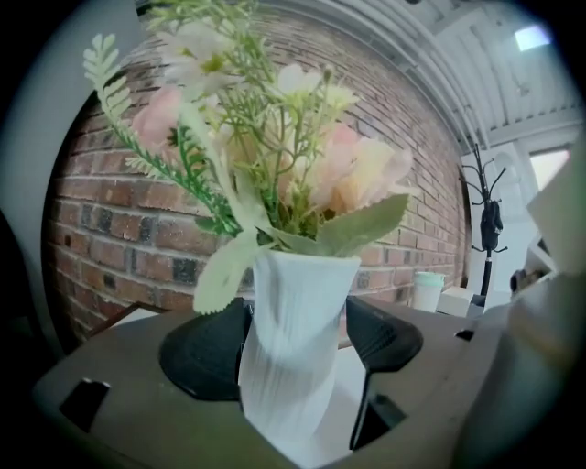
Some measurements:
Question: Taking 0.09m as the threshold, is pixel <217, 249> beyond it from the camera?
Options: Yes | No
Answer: Yes

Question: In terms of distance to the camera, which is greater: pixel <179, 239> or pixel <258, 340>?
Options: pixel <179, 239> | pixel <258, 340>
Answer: pixel <179, 239>

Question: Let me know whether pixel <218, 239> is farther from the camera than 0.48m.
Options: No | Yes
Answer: No

